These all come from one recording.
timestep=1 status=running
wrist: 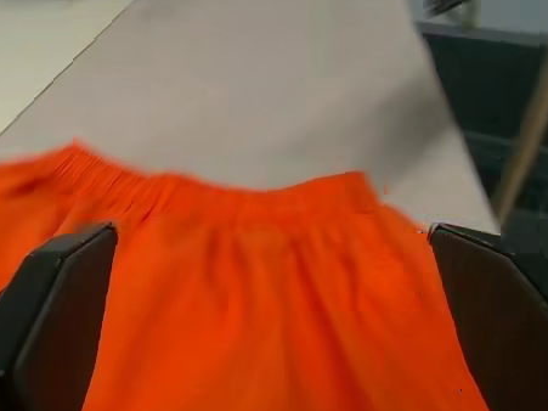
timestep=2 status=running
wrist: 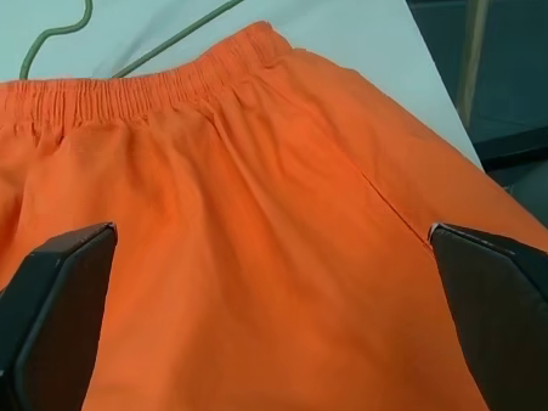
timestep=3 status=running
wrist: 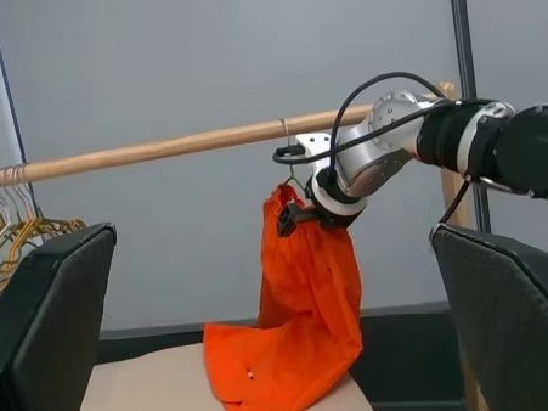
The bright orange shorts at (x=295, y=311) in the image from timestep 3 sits 67 centimeters from the camera.
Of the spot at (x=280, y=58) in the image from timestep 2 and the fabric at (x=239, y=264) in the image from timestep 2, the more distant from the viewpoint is the spot at (x=280, y=58) in the image from timestep 2.
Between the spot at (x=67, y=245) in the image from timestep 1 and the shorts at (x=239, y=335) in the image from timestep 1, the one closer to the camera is the spot at (x=67, y=245) in the image from timestep 1.
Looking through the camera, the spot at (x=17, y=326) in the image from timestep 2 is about 6 centimeters away.
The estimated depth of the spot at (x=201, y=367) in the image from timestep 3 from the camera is 64 centimeters.
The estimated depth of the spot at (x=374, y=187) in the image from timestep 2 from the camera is 21 centimeters.
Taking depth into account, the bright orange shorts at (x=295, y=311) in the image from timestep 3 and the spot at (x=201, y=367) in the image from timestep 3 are 15 centimeters apart.
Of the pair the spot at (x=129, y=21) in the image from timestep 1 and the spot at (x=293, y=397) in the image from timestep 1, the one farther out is the spot at (x=129, y=21) in the image from timestep 1.
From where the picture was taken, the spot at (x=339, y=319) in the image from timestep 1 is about 23 centimeters away.
